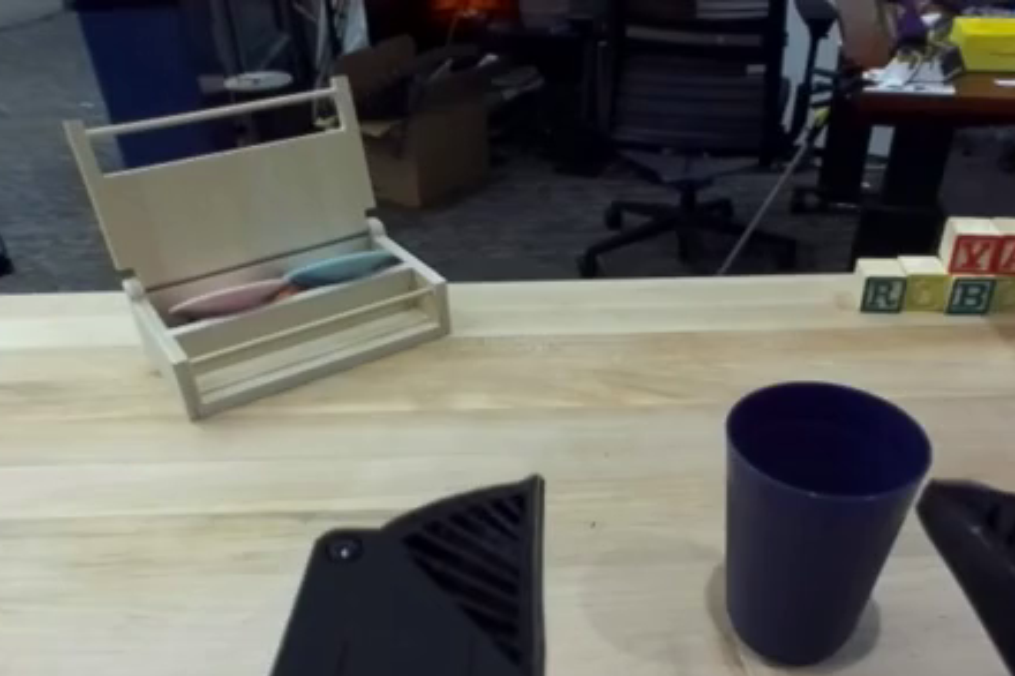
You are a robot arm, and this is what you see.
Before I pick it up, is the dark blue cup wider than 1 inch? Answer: Yes
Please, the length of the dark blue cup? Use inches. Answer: 4.4 inches
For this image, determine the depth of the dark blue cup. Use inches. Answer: 14.0 inches
